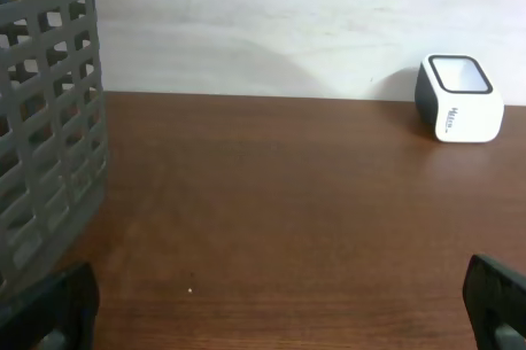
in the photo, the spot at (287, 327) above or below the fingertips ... Below
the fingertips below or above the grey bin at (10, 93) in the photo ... Below
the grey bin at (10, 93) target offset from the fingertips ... Left by 158 mm; up by 5 mm; forward by 135 mm
